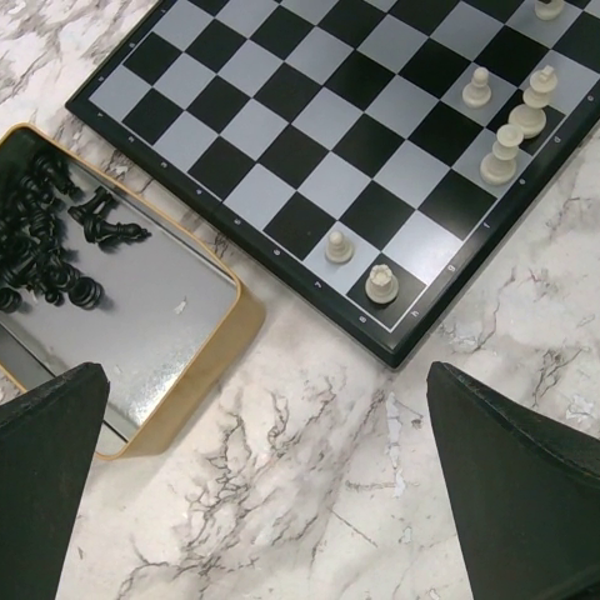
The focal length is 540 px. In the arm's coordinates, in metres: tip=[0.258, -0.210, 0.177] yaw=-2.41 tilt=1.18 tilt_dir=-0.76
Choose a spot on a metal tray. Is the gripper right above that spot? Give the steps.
Metal tray: at (178, 318)
Spot straight below the gripper: (330, 424)
Error right in the image ≈ -0.091 m
Error up in the image ≈ 0.064 m
Image right, in the arm's axes = (cos(yaw), sin(yaw)) = (cos(-2.41), sin(-2.41)) = (-0.744, -0.668)
Image up, in the arm's axes = (-sin(yaw), cos(yaw)) = (0.668, -0.744)
Move = error right · image right + error up · image up = -0.091 · (-0.744, -0.668) + 0.064 · (0.668, -0.744) = (0.110, 0.013) m
Target = tip + move = (0.258, -0.210) + (0.110, 0.013) = (0.368, -0.197) m
Distance to move = √(0.110² + 0.013²) = 0.111 m
Lined up (within 0.02 m)? 0.111 ≥ 0.02, so no
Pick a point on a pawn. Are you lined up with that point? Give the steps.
Pawn: at (498, 169)
Spot straight below the gripper: (330, 424)
Error right in the image ≈ 0.098 m
Error up in the image ≈ 0.130 m
Image right, in the arm's axes = (cos(yaw), sin(yaw)) = (cos(-2.41), sin(-2.41)) = (-0.744, -0.668)
Image up, in the arm's axes = (-sin(yaw), cos(yaw)) = (0.668, -0.744)
Move = error right · image right + error up · image up = 0.098 · (-0.744, -0.668) + 0.130 · (0.668, -0.744) = (0.014, -0.162) m
Target = tip + move = (0.258, -0.210) + (0.014, -0.162) = (0.272, -0.372) m
Distance to move = √(0.014² + (-0.162)²) = 0.163 m
Lined up (within 0.02 m)? 0.163 ≥ 0.02, so no
